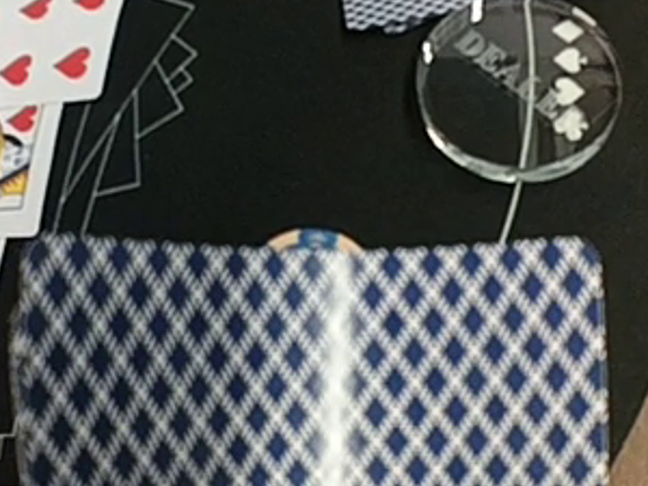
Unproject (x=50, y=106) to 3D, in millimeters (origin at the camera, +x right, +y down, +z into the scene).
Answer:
(-98, -48, 245)

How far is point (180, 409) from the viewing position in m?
0.061

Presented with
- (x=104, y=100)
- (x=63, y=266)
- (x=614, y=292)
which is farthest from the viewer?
(x=104, y=100)

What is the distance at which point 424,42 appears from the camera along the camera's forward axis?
21.8 centimetres

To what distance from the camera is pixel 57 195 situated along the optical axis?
0.762 ft

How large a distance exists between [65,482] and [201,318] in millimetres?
19

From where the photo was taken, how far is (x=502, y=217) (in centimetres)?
19.6

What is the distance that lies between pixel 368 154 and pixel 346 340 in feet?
0.497

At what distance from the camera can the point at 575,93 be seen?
7.79 inches

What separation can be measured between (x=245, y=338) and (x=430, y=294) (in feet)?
0.056

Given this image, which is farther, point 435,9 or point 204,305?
point 435,9

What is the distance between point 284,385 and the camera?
62 mm

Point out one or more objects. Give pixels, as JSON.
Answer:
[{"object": "clear dealer disc", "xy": [517, 98]}, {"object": "chip", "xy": [312, 238]}]

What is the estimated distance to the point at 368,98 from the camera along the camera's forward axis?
0.217m

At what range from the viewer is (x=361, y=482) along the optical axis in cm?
6.2

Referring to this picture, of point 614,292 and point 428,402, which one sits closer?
point 428,402

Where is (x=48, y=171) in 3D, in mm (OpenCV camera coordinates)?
(-94, -24, 236)
